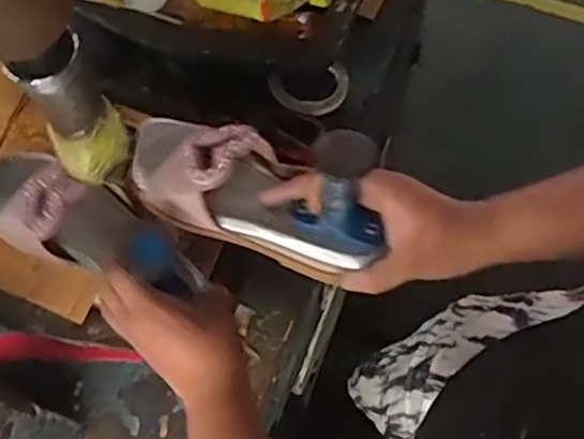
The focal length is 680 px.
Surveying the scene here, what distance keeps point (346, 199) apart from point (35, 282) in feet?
1.02

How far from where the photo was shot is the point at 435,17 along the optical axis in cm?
204.3

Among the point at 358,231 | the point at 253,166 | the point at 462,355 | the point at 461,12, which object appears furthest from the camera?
the point at 461,12

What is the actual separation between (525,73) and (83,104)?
6.266ft

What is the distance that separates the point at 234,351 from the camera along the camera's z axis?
52.3cm

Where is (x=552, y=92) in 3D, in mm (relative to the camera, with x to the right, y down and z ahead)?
(794, -388, 2110)

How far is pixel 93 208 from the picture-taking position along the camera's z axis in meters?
0.60

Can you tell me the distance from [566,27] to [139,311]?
68.14 inches

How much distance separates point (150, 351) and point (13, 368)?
29.2 centimetres

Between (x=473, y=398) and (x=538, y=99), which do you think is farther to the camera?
(x=538, y=99)

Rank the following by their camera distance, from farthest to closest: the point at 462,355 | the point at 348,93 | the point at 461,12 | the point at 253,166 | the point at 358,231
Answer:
the point at 461,12, the point at 348,93, the point at 462,355, the point at 253,166, the point at 358,231

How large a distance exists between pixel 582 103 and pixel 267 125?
1.55 m

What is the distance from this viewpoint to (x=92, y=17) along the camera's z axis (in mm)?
761

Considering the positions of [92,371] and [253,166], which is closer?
[253,166]

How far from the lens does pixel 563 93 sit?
2.10 m

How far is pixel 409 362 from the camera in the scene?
819 mm

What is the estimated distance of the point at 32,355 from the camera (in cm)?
75.6

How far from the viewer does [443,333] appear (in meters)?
0.79

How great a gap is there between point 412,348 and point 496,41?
1.45 metres

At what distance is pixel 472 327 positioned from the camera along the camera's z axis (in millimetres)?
740

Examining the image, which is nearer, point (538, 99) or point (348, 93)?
point (348, 93)

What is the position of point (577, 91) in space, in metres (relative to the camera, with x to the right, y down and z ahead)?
(0.852, -0.383, 2.072)

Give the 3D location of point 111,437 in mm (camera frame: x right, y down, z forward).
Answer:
(-196, 236, 739)
